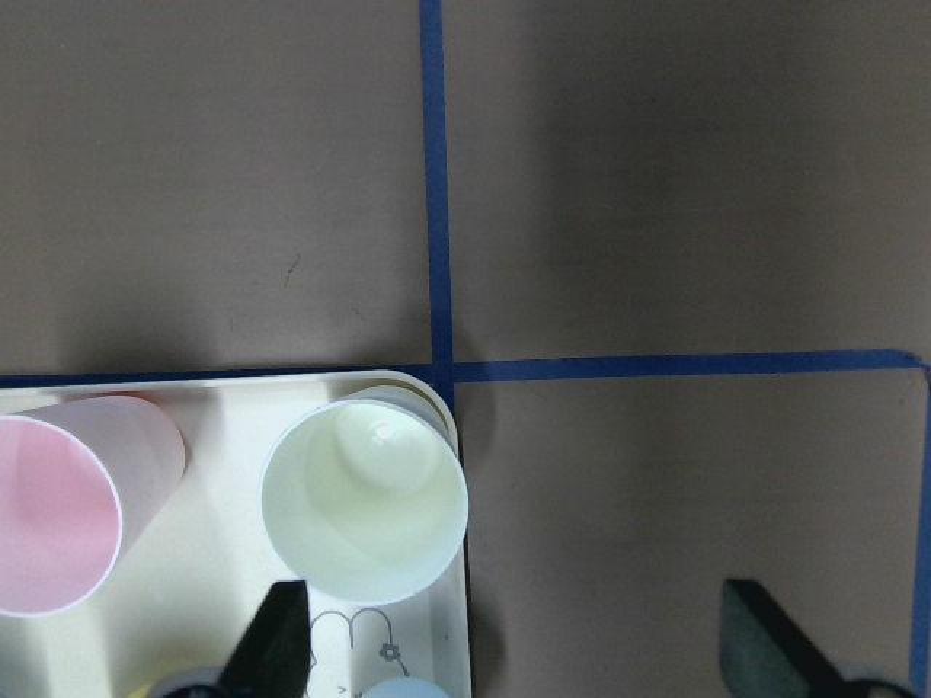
Someone sees this photo reflected in a mirror. Which half, right or left, should they look at to find the cup?
right
If I push the tray located at x=179, y=599 from its left side, will it move away from the centre or toward the centre of the photo?
toward the centre
Moving the cup away from the photo's centre by pushing: which side is the pusher on, left or right?
right
